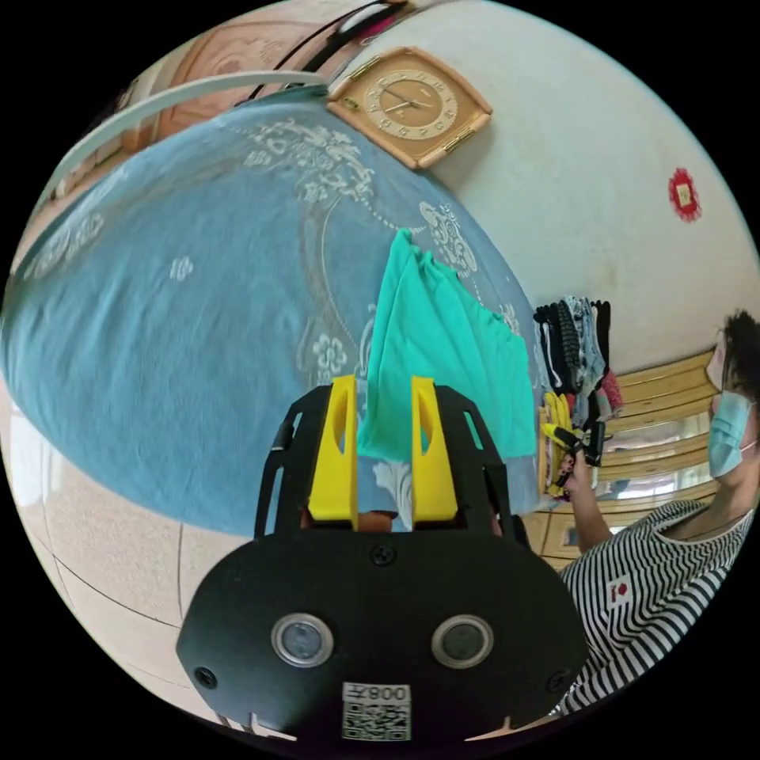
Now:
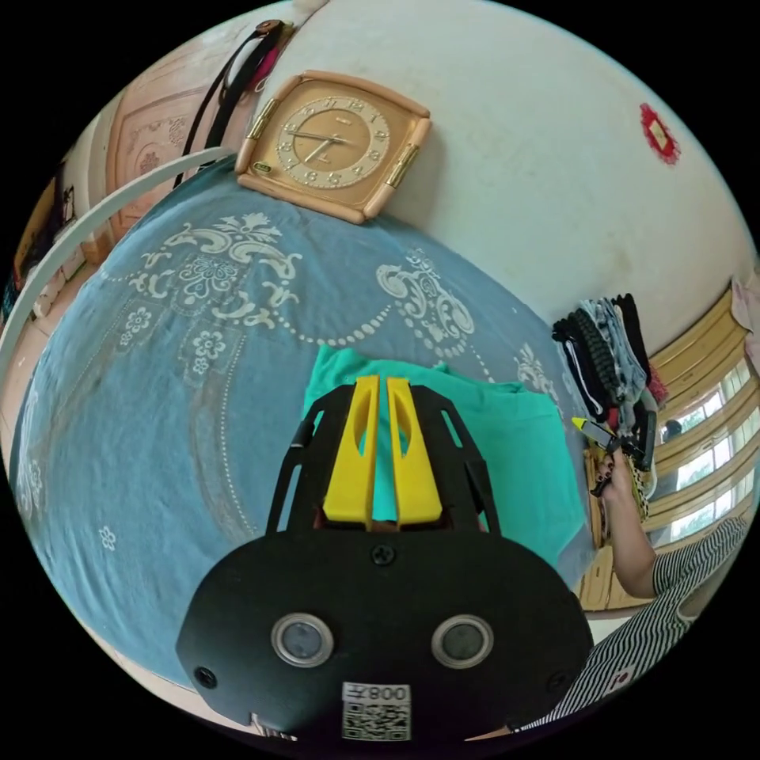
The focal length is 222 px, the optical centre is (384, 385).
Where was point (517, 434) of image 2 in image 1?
[495, 344]
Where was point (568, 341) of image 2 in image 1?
[545, 323]
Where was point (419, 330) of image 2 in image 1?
[441, 249]
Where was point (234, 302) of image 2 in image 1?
[332, 178]
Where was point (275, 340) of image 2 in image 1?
[358, 207]
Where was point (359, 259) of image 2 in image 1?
[409, 191]
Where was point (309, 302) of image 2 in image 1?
[379, 199]
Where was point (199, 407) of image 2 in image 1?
[308, 217]
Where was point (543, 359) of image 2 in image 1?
[521, 323]
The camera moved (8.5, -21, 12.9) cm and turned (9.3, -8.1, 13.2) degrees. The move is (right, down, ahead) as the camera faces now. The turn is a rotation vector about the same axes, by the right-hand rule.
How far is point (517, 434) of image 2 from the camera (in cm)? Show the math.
In image 1: (495, 344)
Lens distortion: too large to triangulate
Depth by eye: about 42.0 cm
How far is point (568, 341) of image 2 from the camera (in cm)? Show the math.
In image 1: (545, 323)
Lens distortion: too large to triangulate
Depth by eye: about 87.8 cm
